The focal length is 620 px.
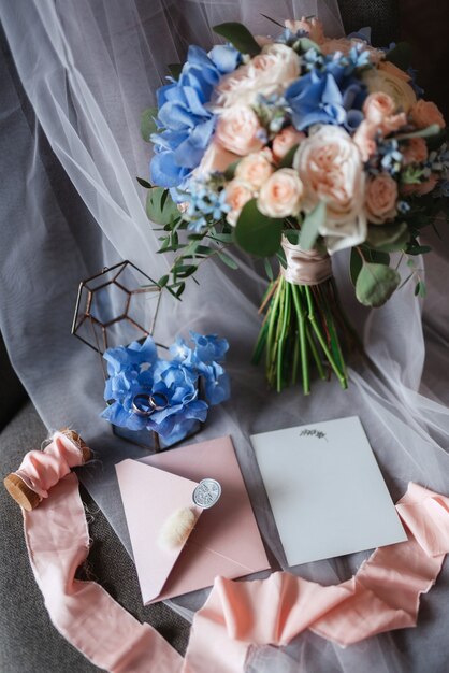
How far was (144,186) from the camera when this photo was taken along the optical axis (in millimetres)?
872

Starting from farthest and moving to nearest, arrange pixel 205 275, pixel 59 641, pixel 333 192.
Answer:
pixel 205 275 → pixel 59 641 → pixel 333 192

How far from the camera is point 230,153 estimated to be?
0.70 metres

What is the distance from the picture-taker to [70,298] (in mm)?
1091

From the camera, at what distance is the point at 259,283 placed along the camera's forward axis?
1.13m

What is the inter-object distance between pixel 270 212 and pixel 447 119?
0.63 m

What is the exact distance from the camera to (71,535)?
35.3 inches

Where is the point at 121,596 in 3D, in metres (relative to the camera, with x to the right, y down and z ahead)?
(-0.14, 0.36, 0.85)

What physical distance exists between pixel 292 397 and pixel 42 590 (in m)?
0.50

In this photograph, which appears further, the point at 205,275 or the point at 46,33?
the point at 205,275

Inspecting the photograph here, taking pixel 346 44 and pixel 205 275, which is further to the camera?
pixel 205 275

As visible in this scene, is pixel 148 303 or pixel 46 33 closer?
pixel 46 33

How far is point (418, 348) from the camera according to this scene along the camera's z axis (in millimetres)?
1010

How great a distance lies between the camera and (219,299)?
109 cm

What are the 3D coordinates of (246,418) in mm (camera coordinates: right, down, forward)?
(37, 139, 1044)

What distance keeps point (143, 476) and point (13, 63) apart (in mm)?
644

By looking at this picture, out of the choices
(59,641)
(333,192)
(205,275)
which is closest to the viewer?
(333,192)

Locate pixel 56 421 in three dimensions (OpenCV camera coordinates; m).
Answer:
(-0.28, 0.14, 1.03)

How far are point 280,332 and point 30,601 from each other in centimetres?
54

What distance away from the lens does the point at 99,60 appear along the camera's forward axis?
2.85ft

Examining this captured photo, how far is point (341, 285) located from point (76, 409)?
0.51 m

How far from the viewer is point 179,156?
722 millimetres

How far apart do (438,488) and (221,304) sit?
0.46 meters
